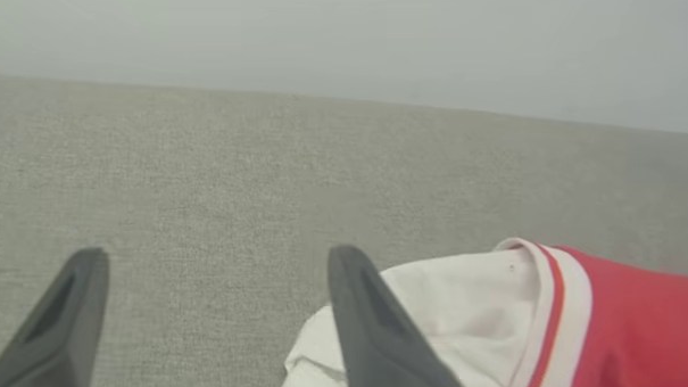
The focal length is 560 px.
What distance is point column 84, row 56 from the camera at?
about 0.548m
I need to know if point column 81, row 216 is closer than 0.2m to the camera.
no
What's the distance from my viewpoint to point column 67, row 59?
about 0.545m
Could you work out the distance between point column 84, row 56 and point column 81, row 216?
about 0.342m
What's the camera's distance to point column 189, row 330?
about 0.235m
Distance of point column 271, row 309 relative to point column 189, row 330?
about 0.040m
